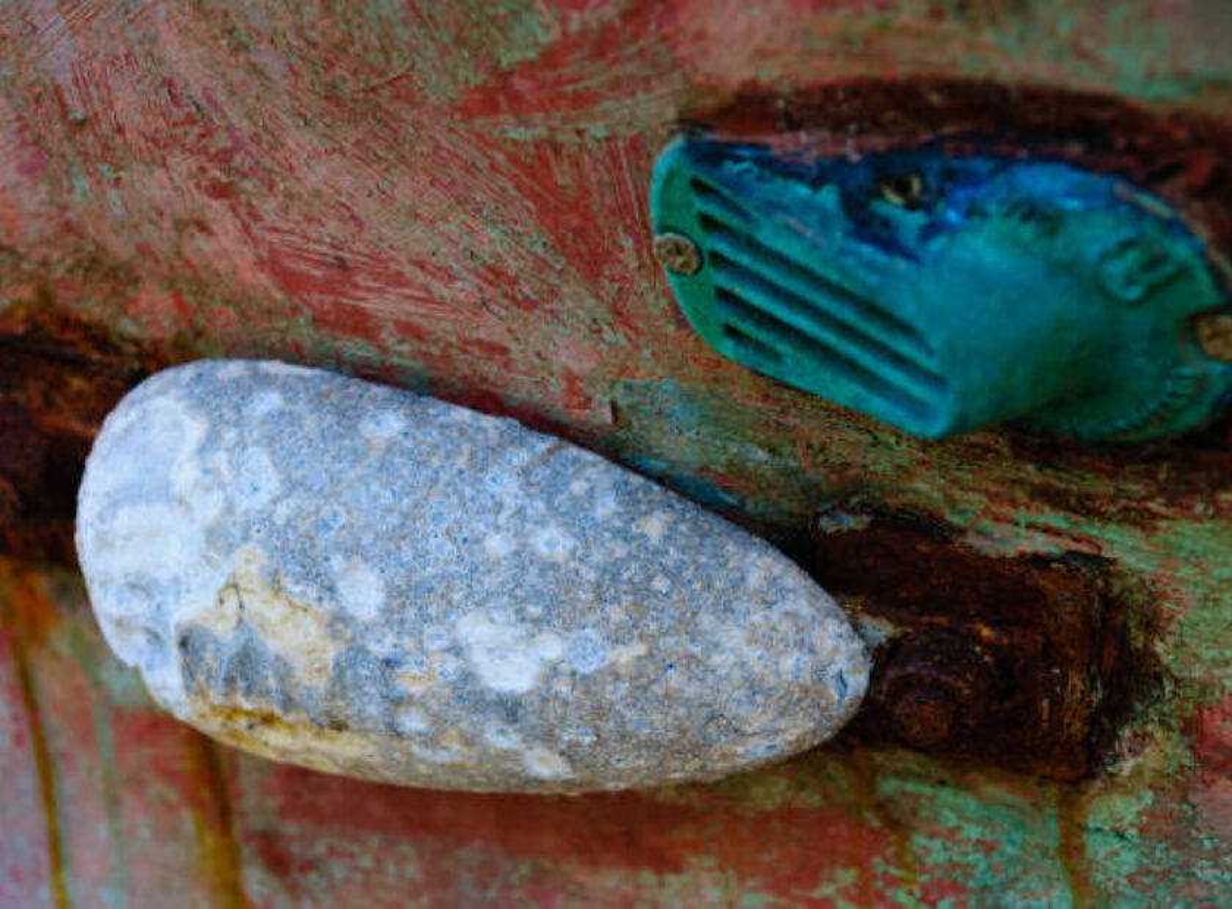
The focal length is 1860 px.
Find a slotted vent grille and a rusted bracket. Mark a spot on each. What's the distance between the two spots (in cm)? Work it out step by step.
Slotted vent grille: at (810, 314), depth ≈ 44.6 cm
Rusted bracket: at (973, 647), depth ≈ 48.8 cm
Gap across the image ≈ 9.6 cm
Depth gap = 48.8 - 44.6 = 4.2 cm
Total distance = sqrt(gap across the image^2 + depth gap^2) = sqrt(9.6^2 + 4.2^2) = 10.5 cm
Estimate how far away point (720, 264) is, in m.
0.457
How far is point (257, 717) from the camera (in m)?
0.517
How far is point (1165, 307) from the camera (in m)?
0.415
